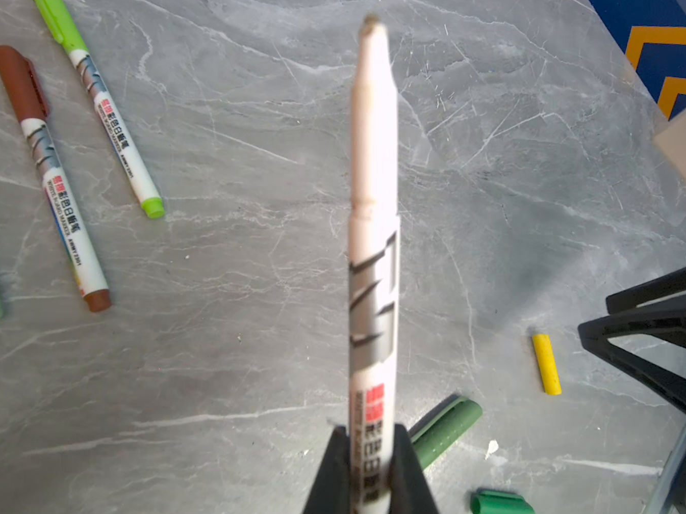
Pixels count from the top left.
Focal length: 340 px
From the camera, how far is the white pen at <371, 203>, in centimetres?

6.3 cm.

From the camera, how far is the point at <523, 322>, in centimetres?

26.2 cm.

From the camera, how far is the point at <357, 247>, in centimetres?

6.5 cm.

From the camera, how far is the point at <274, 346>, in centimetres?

20.5 cm.

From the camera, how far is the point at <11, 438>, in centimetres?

16.4 cm.

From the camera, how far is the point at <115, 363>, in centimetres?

18.1 cm.

